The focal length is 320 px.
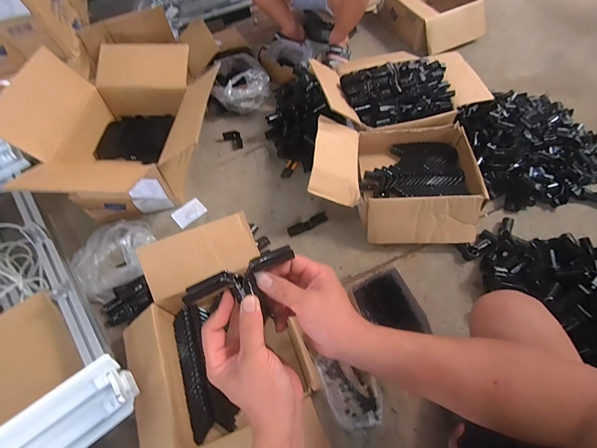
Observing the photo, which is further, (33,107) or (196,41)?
(196,41)

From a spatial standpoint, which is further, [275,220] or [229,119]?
[229,119]

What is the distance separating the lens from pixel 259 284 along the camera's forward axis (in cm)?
35.5

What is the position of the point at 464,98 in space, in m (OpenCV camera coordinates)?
(0.551, -0.415, 1.029)

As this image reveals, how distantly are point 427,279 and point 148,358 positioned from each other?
710 mm

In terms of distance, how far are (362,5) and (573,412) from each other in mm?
1282

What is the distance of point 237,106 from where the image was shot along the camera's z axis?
118.4cm

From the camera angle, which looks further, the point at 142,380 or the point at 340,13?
the point at 340,13

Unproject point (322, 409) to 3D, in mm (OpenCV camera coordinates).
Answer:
(57, 428, 729)

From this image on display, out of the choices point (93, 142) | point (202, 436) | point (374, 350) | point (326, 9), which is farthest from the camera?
point (326, 9)

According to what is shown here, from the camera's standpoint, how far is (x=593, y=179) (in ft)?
3.18

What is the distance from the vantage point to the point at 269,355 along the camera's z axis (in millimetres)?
323

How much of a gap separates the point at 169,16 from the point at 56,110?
86.5cm

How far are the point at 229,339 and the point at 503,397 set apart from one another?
0.29 m

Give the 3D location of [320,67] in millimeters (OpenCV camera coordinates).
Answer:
(71, -498, 1004)

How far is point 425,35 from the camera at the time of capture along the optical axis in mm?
1282

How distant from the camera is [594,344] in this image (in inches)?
26.80

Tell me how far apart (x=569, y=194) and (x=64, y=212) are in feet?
5.17

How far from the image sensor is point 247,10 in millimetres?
1565

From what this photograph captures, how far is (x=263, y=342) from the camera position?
327mm

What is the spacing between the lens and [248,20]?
5.192 ft

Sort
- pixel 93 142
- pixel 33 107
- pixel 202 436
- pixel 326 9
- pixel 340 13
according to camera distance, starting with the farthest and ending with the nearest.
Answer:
pixel 326 9 > pixel 340 13 > pixel 93 142 > pixel 33 107 > pixel 202 436

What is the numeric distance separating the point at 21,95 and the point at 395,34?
55.33 inches
